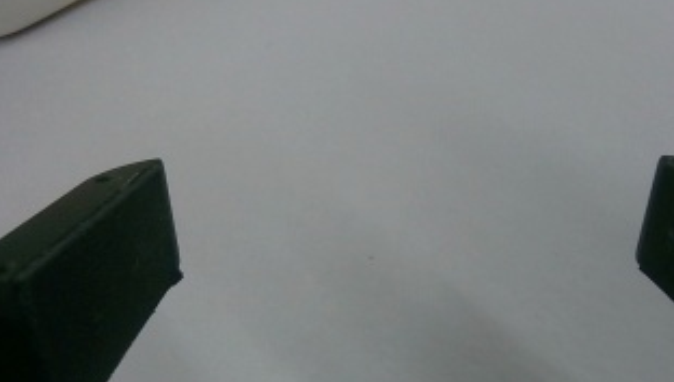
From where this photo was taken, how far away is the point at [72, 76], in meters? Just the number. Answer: 0.257
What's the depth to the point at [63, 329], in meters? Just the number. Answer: 0.065
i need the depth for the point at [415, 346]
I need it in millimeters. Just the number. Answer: 141
